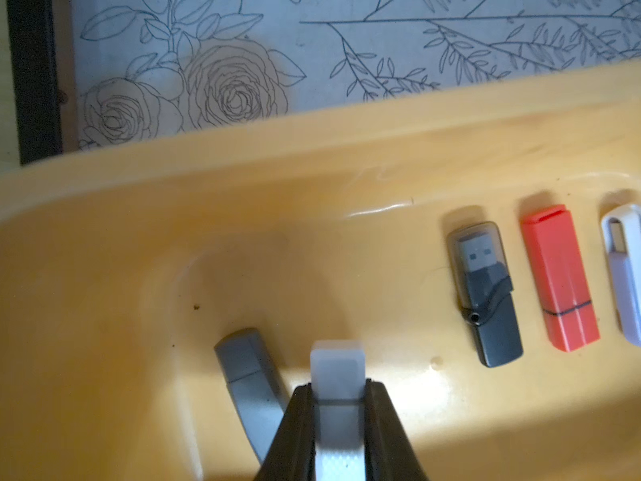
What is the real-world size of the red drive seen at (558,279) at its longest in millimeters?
56
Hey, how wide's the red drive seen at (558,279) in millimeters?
19
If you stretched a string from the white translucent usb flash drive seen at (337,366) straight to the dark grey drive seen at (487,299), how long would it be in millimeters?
63
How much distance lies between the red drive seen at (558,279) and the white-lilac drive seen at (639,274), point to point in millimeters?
33
